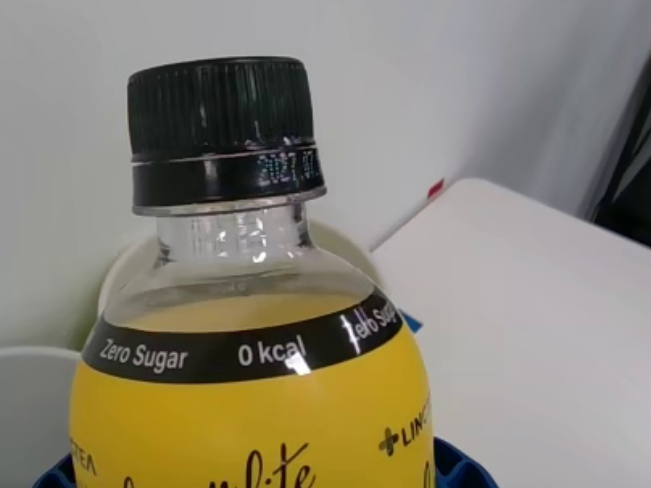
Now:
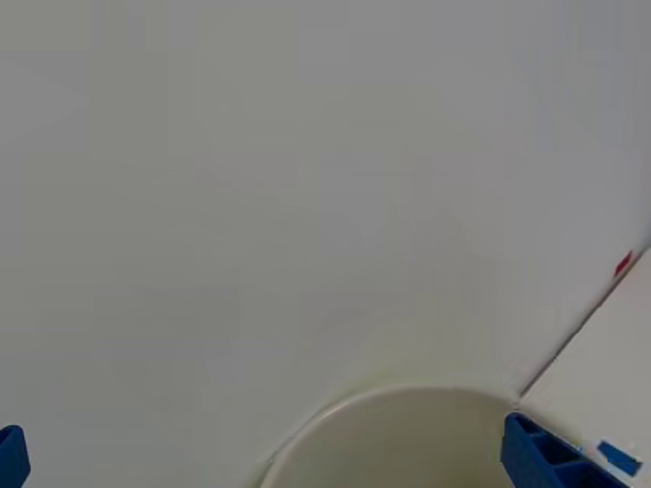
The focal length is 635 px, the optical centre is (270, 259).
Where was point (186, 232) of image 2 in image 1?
[76, 7]
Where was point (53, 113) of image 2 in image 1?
out of view
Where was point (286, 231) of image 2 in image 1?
[152, 34]
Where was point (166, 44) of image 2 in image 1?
out of view
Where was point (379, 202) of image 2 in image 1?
[227, 36]
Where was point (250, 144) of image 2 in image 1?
out of view
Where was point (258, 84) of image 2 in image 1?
out of view
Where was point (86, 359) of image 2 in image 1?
out of view
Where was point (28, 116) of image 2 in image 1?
out of view
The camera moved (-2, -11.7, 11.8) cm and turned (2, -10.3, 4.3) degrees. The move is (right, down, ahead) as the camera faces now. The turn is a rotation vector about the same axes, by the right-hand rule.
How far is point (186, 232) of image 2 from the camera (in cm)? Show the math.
Match in image 1: (76, 7)
Lens distortion: small
With the camera's turn undone = (76, 7) rotated by (-2, 10.3, -4.3) degrees = (181, 52)
Disparity in y = 52 - 232 = -180 px
Pixels from centre = 52 - 259 = -207 px
Depth = (focal length × move down - pixels from centre × move ahead) / disparity = (635 × (-11.7) - (-207) × 11.8) / (-180) = (-7429.5 - (-2442.6)) / (-180) = -4986.9 / (-180) = 27.7 cm
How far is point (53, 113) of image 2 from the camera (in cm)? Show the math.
Match in image 1: out of view, so can't triangulate
Depth by eye ≈ 21.4 cm
